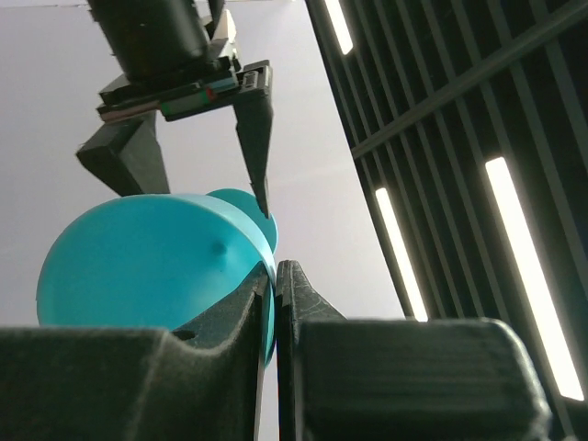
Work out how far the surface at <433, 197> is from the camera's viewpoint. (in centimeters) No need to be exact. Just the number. 216
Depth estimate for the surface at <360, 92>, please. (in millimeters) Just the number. 2477
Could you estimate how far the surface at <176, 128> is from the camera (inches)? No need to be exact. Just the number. 26
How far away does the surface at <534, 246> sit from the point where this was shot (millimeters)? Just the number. 1673
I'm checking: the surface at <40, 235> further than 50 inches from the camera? no
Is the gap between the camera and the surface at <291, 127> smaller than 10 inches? no
